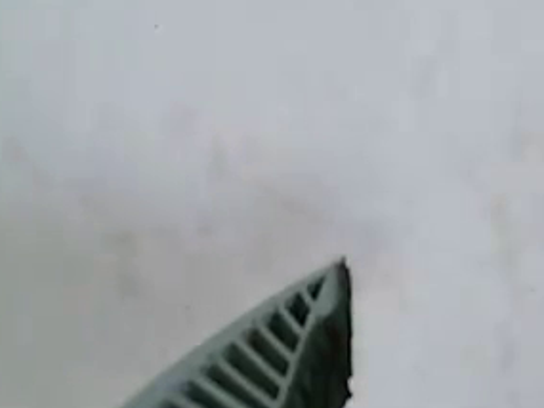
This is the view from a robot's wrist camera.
Query: How far is the spot at pixel column 230, row 281 from where the picture was taken?
Result: 21.1 cm
Query: Distance, the spot at pixel column 230, row 281 to the spot at pixel column 426, row 71?
Result: 7.3 cm
Query: distance from camera to the spot at pixel column 543, row 347?
Result: 19.8 cm
Query: Using depth, how far is the spot at pixel column 543, row 347 from the spot at pixel column 8, row 302?
Result: 12.5 cm
Query: What's the depth of the spot at pixel column 426, row 71 in this frame?
Result: 22.1 cm
Query: Determine the distance from the spot at pixel column 155, row 334 to the spot at pixel column 138, row 304.
Result: 0.8 cm
